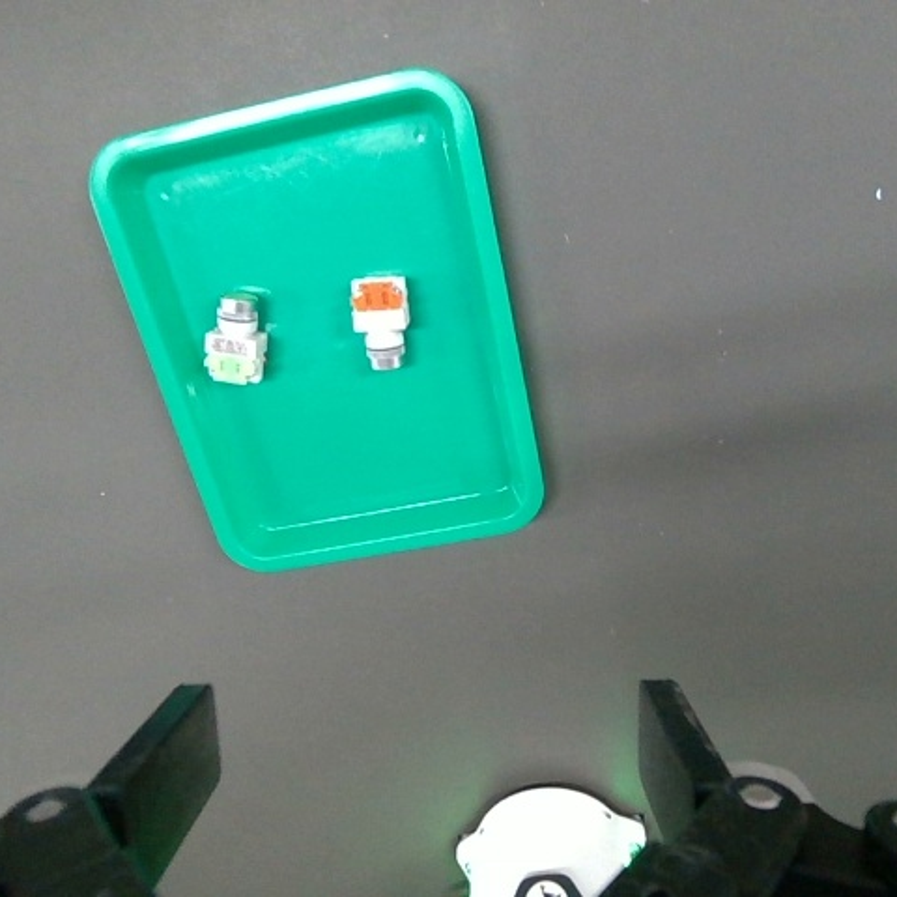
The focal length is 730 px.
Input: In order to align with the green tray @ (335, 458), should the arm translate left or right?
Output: left
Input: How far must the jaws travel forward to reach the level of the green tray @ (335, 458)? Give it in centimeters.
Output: 41.7
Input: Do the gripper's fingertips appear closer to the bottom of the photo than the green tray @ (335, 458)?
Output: yes
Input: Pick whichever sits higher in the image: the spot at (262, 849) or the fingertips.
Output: the fingertips
